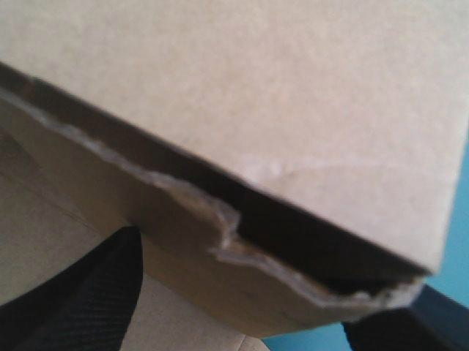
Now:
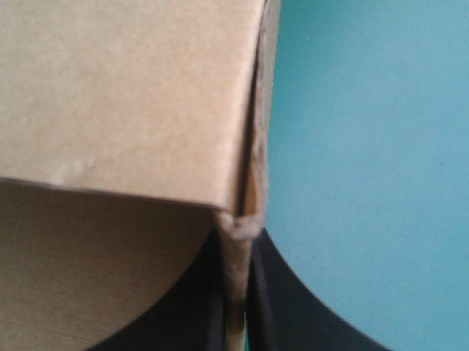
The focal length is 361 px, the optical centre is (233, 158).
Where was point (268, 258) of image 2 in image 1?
on the gripper
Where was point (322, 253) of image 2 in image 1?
hidden
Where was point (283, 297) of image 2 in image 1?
on the gripper
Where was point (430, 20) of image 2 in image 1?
out of view
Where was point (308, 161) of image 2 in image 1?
hidden
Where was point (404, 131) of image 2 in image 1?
hidden
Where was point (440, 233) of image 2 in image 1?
out of view
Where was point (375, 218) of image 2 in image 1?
hidden
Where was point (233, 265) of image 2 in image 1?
moved
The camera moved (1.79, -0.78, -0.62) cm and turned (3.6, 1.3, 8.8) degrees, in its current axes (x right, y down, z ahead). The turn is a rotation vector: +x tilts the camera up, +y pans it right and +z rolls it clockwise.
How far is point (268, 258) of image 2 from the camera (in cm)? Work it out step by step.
Match in image 1: it moves with the camera, so can't triangulate
Depth by eye ≈ 9.7 cm
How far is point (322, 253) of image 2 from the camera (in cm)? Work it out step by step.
Match in image 1: hidden, so can't triangulate
Depth by eye ≈ 24.7 cm
